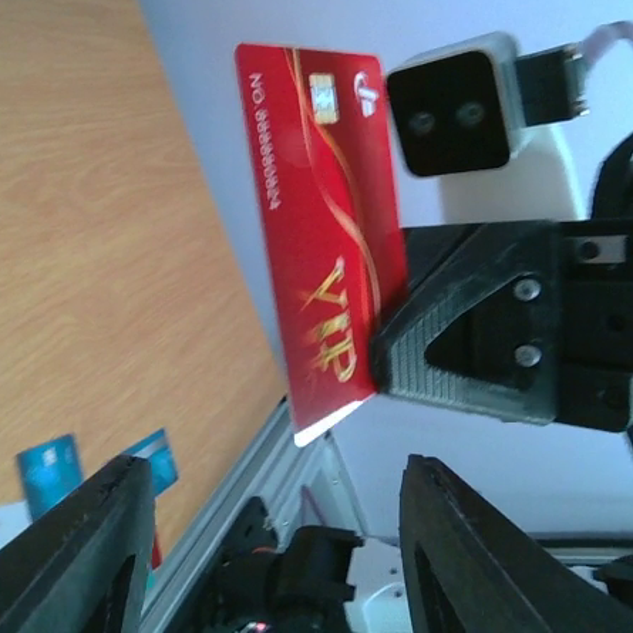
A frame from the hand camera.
- How far should you strafe to line up with the red card near (316, 114)?
- right: 0.8 centimeters
- On the wrist camera, does the arm need to shift up or down to be pointed dead at the red card near (316, 114)?
[a] up [b] down
- [a]
- How far to go forward till I'm level with the red card near (316, 114)?
[a] 0.9 centimeters [b] 1.6 centimeters [c] 3.1 centimeters [d] 5.8 centimeters
- [d]
